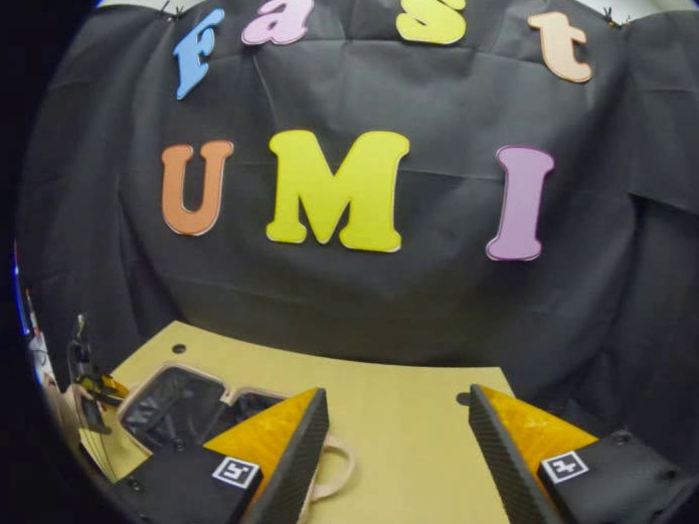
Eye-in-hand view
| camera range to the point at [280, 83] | 71cm |
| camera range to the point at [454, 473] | 45cm |
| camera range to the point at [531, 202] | 65cm |
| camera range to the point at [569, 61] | 55cm |
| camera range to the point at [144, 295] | 104cm |
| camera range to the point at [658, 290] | 56cm |
